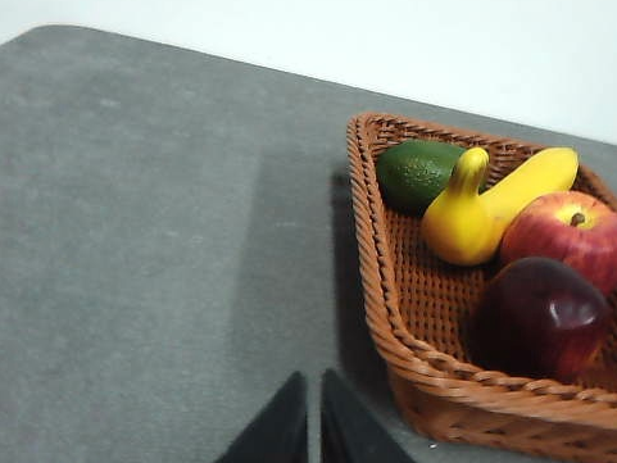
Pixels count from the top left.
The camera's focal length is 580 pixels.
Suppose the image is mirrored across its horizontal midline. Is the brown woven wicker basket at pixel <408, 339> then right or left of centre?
right
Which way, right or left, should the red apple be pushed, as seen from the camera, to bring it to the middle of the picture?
left
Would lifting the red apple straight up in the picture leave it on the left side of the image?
no
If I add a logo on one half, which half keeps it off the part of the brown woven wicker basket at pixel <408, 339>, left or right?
left
